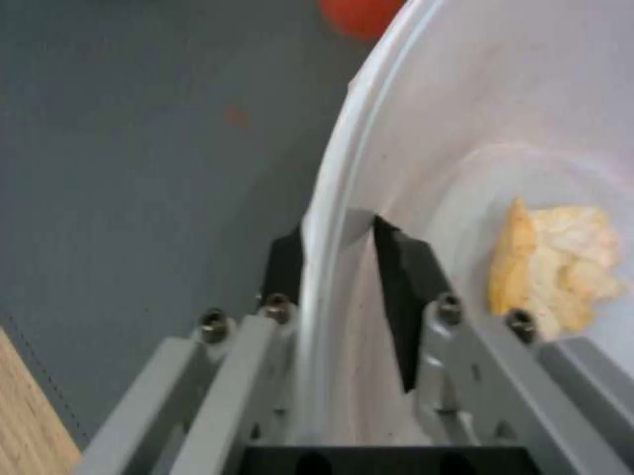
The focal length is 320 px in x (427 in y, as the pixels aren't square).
Input: Work out how far the spot at (330,29) is from the spot at (371,23). Report lengths in centimetres.
Output: Around 2.6 cm, point to point.
Input: Report the depth value at the spot at (376,24). Report lengths in centimetres.
Output: Depth: 20.4 cm.
Input: the spot at (330,29) further than 33 cm from cam
Output: No
